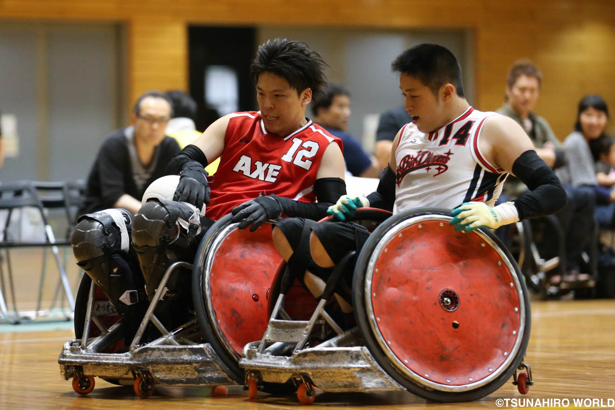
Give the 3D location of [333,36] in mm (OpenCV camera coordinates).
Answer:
(457, -2926, 30297)

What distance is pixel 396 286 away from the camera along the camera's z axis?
5609 mm

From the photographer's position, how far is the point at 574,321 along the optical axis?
483 inches

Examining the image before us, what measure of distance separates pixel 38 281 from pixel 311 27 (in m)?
10.8

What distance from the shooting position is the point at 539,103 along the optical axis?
106 ft

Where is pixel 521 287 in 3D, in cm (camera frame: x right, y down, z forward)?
(71, 27, 578)

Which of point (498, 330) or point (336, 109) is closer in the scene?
point (498, 330)

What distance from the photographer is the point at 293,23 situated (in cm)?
2944

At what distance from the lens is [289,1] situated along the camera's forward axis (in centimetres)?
2927

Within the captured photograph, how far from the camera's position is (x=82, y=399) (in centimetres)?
633

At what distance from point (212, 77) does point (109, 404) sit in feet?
75.6

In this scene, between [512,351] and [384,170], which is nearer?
[512,351]

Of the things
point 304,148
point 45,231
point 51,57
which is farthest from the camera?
point 51,57

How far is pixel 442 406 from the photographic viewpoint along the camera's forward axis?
5.57 meters

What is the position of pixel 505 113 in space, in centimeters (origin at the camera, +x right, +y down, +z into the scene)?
(161, -74, 1414)

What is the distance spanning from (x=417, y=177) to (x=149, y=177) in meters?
6.38

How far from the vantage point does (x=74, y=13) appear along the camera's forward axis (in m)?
27.1

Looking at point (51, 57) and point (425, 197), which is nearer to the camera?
point (425, 197)

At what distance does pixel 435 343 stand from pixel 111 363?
1325 mm

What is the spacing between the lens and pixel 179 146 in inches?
505

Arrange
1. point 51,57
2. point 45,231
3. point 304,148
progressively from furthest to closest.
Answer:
point 51,57 > point 45,231 > point 304,148

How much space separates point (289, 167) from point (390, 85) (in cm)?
2439

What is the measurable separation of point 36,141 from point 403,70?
72.2 ft
